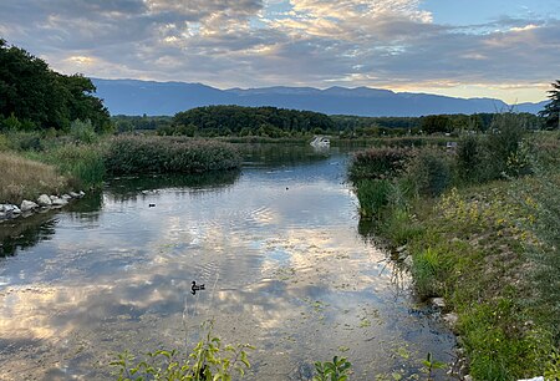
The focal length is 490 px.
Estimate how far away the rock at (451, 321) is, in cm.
622.9
